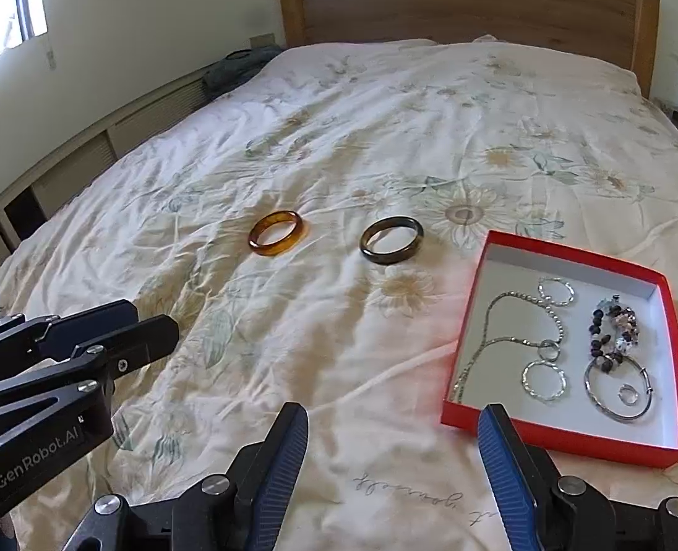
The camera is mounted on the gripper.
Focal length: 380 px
Determine whether the point at (x=378, y=131) or the red box located at (x=675, y=362) is closer to the camera. Answer: the red box located at (x=675, y=362)
depth check: the point at (x=306, y=156) vs the point at (x=291, y=415), which is farther Answer: the point at (x=306, y=156)
Find the distance between the point at (x=153, y=131) and the camera. Answer: 1700 millimetres
From the camera, how far is the point at (x=618, y=350)? Answer: 274 millimetres
Does the point at (x=291, y=386) lie farther from the camera than the point at (x=226, y=495)? (Y/N) Answer: Y
